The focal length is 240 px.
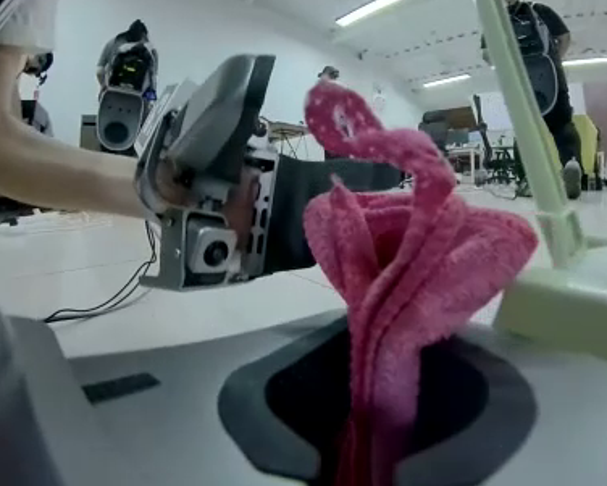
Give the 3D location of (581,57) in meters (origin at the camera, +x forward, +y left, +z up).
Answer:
(1.787, -5.366, 3.556)

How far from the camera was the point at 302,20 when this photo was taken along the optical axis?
10.177 ft

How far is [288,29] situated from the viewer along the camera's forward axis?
3.026 metres

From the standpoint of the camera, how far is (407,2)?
7.333 ft

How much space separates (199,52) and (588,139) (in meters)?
4.354

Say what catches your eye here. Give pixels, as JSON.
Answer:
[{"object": "handle", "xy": [502, 20]}]

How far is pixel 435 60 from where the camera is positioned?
3.855m

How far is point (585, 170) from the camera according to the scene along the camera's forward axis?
1.162m

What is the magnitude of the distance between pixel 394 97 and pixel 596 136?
4.705 meters

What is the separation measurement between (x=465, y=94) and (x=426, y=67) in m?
1.401

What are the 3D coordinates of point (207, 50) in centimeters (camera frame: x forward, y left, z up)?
(251.8, 137.2, 227.2)

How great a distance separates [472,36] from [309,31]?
3.101 meters

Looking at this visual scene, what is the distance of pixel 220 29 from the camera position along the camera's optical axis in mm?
2505

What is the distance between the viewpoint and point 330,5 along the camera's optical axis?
2680 millimetres

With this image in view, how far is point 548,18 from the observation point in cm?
54.0
